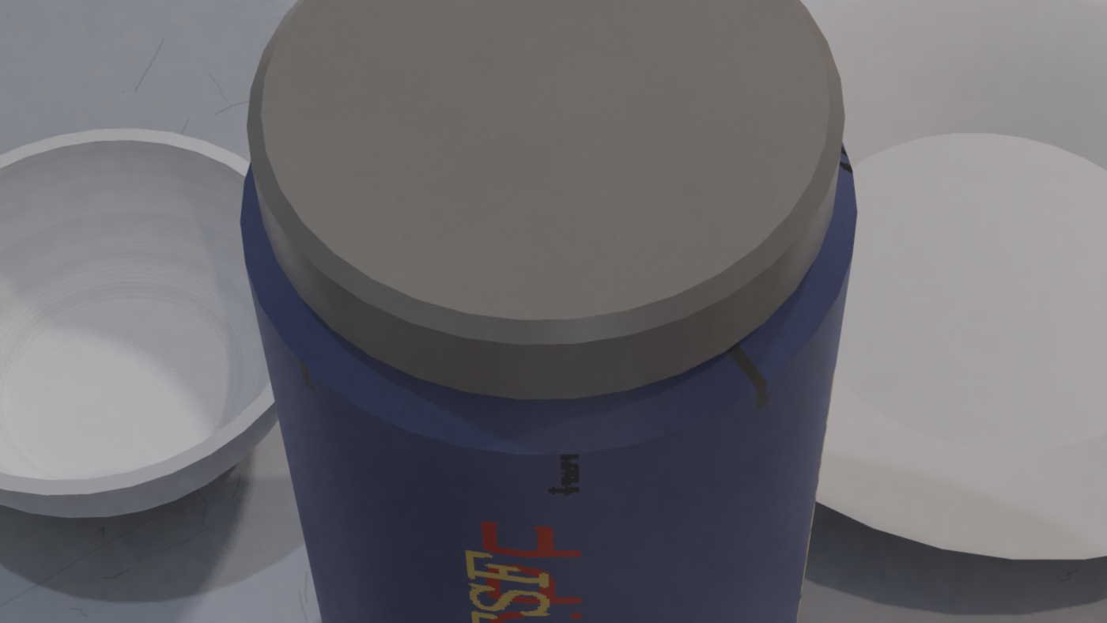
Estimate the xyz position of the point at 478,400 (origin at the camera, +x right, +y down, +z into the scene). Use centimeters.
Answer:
(-0.9, 1.1, 25.8)

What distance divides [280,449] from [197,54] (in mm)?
105

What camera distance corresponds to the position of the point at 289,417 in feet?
0.948

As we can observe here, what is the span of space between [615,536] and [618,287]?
0.136 ft

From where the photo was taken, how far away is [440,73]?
268 millimetres

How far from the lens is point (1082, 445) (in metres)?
0.402

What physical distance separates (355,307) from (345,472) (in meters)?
0.035

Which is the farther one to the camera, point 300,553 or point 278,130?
point 300,553

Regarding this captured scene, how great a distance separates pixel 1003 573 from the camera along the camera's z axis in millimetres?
392

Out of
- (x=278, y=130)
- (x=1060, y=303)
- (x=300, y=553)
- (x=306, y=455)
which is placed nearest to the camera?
(x=278, y=130)

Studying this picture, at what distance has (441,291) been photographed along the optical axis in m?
0.248

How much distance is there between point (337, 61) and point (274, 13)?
0.214 meters

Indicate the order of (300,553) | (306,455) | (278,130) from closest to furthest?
(278,130) < (306,455) < (300,553)

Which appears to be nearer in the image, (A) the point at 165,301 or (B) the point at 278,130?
(B) the point at 278,130

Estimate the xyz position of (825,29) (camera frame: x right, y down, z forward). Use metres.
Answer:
(0.056, -0.058, 0.450)

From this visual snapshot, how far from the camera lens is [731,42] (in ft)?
0.887

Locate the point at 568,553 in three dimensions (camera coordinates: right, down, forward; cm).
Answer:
(0.2, 3.1, 27.7)

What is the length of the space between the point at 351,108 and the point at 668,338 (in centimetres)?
4.9

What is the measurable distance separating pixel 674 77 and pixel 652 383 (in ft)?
0.126

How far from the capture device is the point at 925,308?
1.385ft

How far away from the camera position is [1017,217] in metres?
0.435

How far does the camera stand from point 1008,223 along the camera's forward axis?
434 mm
